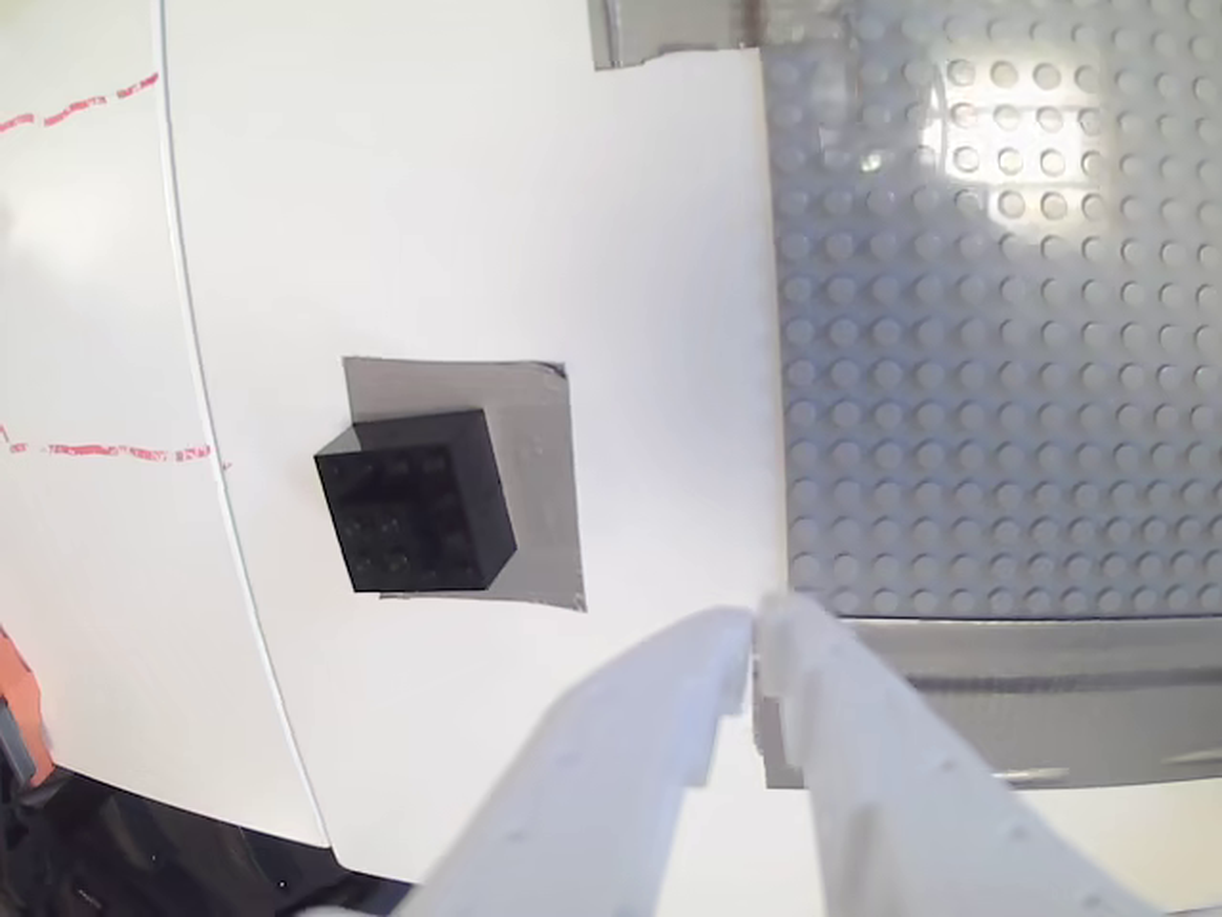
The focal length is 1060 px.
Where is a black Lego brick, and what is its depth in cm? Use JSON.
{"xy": [413, 491], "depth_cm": 20.1}
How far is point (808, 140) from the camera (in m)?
0.18
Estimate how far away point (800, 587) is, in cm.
21.2
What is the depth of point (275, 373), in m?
0.22
